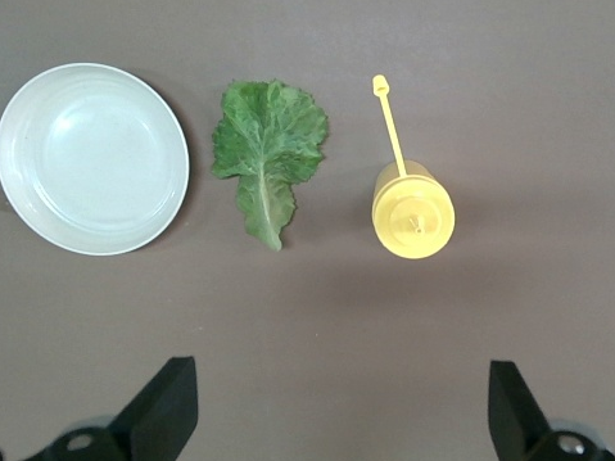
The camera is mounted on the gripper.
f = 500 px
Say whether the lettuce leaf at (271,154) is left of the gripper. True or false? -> True.
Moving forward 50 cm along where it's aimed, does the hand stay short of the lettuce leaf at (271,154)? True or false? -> False.
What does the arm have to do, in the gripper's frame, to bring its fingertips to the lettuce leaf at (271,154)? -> 9.8 cm to the left, then 5.7 cm up, then 35.7 cm forward.
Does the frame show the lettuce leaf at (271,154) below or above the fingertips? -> Above.
